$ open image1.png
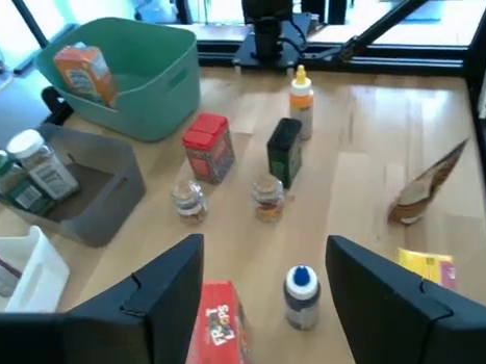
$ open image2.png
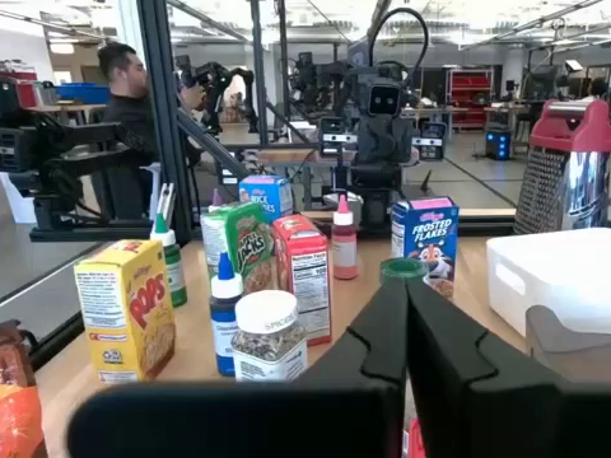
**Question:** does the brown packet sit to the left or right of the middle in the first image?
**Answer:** right

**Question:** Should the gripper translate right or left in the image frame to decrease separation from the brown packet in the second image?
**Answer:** left

